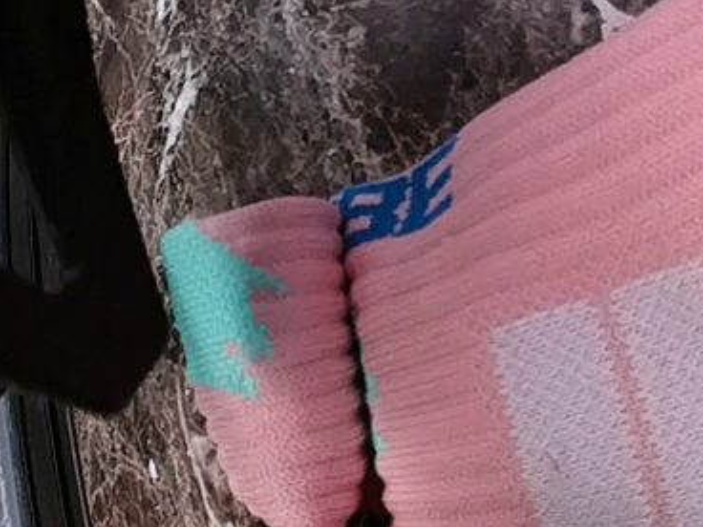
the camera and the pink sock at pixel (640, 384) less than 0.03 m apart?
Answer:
No
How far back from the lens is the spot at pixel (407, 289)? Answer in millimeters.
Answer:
That's 88 mm.
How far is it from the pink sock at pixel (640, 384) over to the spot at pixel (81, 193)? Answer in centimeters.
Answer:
Close to 6.7 cm.
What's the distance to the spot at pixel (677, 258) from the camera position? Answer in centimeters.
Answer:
I'd estimate 6.6 cm.
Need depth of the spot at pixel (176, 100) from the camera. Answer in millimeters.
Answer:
It's 163 mm away.
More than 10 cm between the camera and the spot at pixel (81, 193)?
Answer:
No
